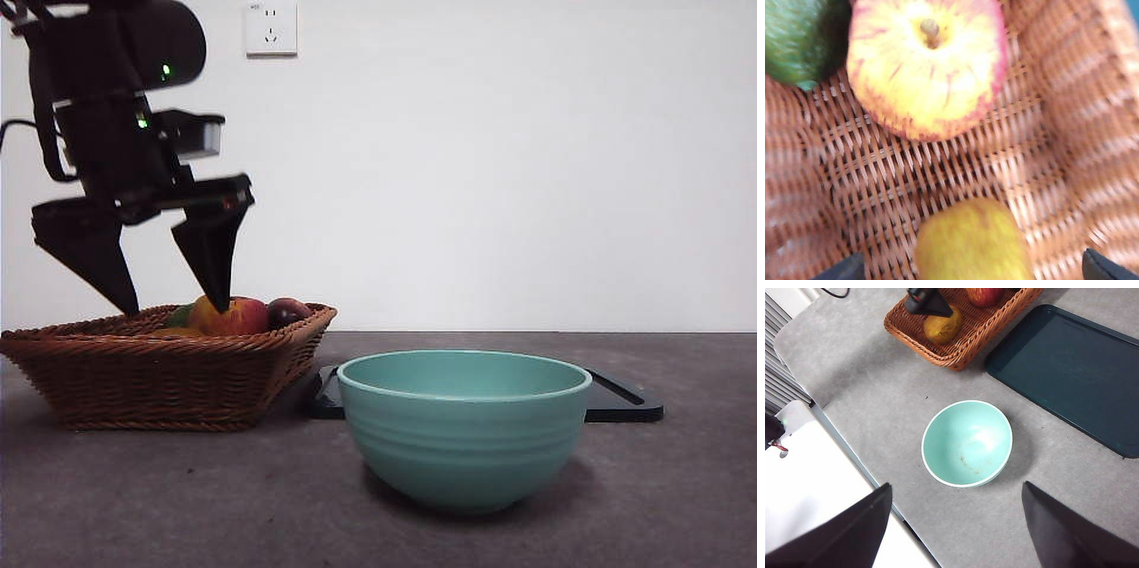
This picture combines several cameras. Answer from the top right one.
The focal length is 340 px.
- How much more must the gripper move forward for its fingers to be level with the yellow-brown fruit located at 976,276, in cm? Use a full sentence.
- Projected onto the approach axis, the distance from the fingertips to the yellow-brown fruit located at 976,276 comes to 1 centimetre.
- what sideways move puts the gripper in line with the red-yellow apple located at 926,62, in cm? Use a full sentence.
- The side offset from the fingertips to the red-yellow apple located at 926,62 works out to 2 centimetres left.
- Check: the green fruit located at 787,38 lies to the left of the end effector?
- yes
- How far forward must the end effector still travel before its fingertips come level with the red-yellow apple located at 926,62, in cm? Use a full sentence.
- The red-yellow apple located at 926,62 lies ahead of the gripper tips, along the gripper axis, by 3 centimetres.
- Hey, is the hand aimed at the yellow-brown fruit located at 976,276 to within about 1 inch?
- yes
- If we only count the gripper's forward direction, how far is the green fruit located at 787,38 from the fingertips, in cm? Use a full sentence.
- Ignoring sideways offset, the green fruit located at 787,38 is ahead of the fingertips along the tool axis by 6 centimetres.
